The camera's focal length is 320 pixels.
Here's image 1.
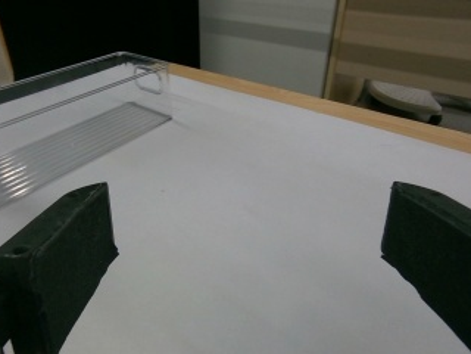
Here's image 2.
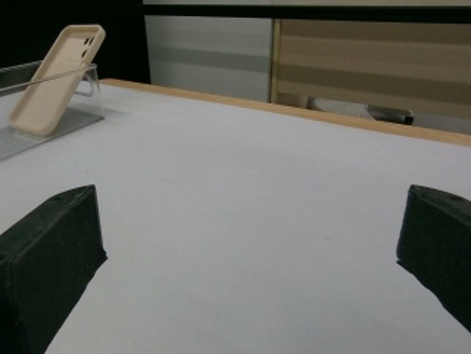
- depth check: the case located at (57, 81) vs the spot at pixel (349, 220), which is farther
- Of the case located at (57, 81) and the spot at pixel (349, 220), the more remote from the camera is the case located at (57, 81).
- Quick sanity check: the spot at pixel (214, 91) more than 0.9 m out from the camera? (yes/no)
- yes
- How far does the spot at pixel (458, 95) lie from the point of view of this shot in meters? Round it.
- The estimated depth of the spot at pixel (458, 95) from the camera is 1.25 m.
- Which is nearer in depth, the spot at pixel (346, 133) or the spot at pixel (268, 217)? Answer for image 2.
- Looking at the spot at pixel (346, 133) and the spot at pixel (268, 217), the camera sits closer to the spot at pixel (268, 217).
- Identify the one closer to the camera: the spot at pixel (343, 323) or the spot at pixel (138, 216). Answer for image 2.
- Comparing how far the spot at pixel (343, 323) and the spot at pixel (138, 216) are from the camera, the nearer is the spot at pixel (343, 323).
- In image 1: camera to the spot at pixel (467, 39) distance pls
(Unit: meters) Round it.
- Seen from the camera, the spot at pixel (467, 39) lies at a depth of 1.15 m.
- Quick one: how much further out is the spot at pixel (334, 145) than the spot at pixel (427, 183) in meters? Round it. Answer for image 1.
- How much farther the spot at pixel (334, 145) is than the spot at pixel (427, 183) from the camera: 0.06 m.
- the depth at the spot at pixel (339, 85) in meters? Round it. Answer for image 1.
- The range from the camera to the spot at pixel (339, 85) is 1.60 m.
